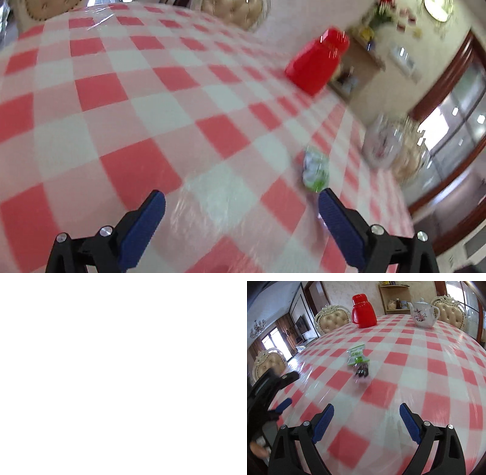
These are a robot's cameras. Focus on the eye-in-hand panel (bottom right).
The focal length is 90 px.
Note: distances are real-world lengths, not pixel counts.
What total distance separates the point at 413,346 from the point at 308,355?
0.528 metres

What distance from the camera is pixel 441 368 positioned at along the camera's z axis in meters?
0.166

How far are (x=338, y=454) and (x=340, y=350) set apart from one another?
13.45 inches

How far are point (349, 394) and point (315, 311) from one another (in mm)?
2751

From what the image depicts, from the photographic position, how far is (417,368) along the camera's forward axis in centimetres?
18.7

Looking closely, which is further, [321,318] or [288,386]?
[321,318]

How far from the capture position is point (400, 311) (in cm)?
90.0

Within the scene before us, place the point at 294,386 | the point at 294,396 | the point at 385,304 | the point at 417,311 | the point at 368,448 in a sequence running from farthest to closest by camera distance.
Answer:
the point at 385,304, the point at 417,311, the point at 294,386, the point at 294,396, the point at 368,448

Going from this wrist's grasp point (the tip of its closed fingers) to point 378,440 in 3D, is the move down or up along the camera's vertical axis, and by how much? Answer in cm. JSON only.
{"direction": "down", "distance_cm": 5.0}

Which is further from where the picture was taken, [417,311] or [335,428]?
[417,311]

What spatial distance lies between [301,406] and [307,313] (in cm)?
301.9

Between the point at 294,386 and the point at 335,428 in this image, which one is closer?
the point at 335,428

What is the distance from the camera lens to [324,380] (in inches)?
9.24

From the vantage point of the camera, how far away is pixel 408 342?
0.272 metres

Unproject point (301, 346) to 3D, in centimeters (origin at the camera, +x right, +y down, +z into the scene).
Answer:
(-242.8, -124.2, 261.2)

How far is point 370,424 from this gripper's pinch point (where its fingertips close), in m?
0.033

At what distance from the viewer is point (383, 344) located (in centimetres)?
29.5

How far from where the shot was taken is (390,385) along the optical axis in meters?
0.172

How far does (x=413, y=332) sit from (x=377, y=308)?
3.140 ft

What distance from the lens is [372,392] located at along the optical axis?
0.173 meters

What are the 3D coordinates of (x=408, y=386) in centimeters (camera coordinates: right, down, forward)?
(7.8, 1.1, 16.2)

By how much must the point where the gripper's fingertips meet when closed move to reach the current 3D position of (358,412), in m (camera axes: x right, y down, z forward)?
(-0.015, 0.018, 0.021)

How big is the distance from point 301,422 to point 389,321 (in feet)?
2.245

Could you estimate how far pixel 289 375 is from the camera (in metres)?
0.109

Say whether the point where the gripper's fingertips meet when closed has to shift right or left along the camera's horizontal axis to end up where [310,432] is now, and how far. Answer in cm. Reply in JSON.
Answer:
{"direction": "left", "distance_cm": 5.2}

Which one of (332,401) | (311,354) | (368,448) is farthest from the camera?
(311,354)

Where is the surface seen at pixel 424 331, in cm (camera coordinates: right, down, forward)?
(26.9, -22.7, 32.2)
